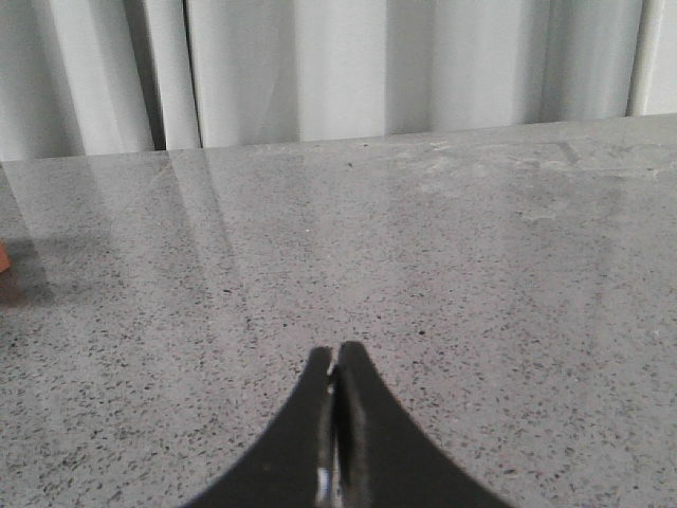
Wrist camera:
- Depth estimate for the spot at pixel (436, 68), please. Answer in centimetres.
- 62.5cm
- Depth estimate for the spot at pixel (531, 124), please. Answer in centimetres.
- 64.7cm
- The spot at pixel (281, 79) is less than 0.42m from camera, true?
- nope
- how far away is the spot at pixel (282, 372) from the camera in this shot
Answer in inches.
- 9.9in
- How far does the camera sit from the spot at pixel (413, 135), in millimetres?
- 640mm
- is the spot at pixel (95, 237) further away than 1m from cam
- nope
